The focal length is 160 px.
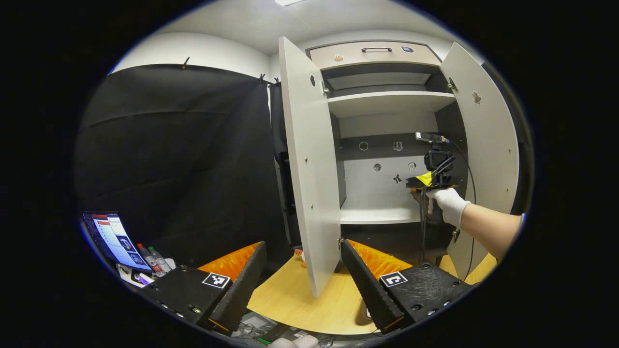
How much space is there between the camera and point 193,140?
62.2 centimetres

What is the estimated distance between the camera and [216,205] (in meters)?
0.754

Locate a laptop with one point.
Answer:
(113, 239)

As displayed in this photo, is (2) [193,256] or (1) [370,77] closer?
(1) [370,77]

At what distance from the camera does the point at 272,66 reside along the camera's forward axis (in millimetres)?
1448

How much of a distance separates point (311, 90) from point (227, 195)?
2.573 ft

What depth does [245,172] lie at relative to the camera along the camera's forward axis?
90.7cm

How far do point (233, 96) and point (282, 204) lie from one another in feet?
3.125

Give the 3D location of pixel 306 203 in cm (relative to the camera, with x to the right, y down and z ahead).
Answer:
(-0.4, 5.0, 24.8)

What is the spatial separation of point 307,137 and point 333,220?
256 millimetres

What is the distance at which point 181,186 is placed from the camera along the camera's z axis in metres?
0.587

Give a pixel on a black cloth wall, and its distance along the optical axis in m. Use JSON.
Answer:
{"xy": [179, 159], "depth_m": 0.570}

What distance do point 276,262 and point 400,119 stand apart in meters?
1.390

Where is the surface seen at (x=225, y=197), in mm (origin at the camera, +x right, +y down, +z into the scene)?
(-488, 140, 796)

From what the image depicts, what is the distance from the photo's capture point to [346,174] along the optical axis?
69.3 cm

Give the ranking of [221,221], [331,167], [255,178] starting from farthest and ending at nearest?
1. [255,178]
2. [221,221]
3. [331,167]

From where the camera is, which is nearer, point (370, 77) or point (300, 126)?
point (300, 126)

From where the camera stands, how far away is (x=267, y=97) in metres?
1.006

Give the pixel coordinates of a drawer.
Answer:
[375,50]

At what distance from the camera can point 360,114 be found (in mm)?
601

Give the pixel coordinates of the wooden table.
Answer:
(300, 299)
